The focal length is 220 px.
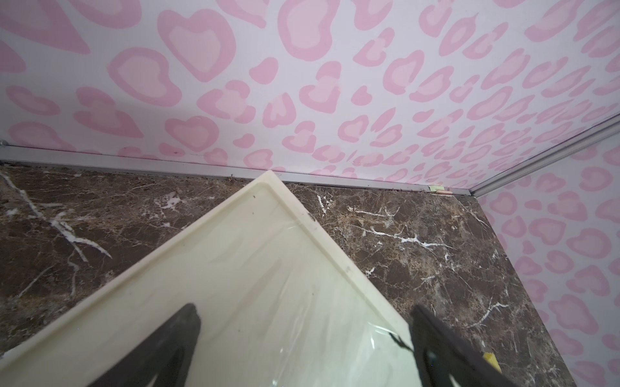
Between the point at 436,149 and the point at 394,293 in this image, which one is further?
the point at 436,149

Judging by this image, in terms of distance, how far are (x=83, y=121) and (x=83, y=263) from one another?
0.553 ft

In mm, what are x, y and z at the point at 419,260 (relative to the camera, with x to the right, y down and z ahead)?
(264, 145, 491)

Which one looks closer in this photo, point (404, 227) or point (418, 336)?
point (418, 336)

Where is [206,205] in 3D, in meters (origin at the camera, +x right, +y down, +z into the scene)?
(-0.153, 0.019, 0.345)

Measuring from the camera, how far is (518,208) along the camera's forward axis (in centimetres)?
68.6

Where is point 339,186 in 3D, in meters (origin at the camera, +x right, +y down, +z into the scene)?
(0.084, -0.013, 0.497)

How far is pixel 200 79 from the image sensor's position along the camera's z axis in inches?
10.39

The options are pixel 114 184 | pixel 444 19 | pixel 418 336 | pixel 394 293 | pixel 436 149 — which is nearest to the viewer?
pixel 418 336

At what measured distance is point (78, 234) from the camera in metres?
0.265

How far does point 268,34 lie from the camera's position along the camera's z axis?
23.8 cm

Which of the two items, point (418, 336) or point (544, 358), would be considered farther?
point (544, 358)

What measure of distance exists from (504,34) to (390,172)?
30.8 cm

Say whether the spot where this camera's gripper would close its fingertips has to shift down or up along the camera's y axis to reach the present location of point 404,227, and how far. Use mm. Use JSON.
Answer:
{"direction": "down", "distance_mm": 28}

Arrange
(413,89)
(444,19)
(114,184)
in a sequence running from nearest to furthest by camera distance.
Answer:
(444,19)
(114,184)
(413,89)

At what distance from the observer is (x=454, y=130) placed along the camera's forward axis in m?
0.458

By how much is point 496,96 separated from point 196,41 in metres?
0.493

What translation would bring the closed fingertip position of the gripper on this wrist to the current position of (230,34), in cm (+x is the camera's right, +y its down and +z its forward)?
(-7.7, -20.9, 13.6)

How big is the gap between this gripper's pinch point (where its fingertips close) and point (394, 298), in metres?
0.394

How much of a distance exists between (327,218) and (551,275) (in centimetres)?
71.8

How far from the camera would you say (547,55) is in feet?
1.112

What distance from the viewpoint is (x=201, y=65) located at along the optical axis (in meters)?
0.251

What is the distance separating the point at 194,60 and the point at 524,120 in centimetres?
65.0

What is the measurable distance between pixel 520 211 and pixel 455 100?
1.808 ft

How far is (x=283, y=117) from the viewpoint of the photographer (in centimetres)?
34.0

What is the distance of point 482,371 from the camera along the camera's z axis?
0.198 ft

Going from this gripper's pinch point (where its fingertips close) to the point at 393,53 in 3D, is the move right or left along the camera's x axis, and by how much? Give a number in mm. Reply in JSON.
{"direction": "right", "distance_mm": 120}
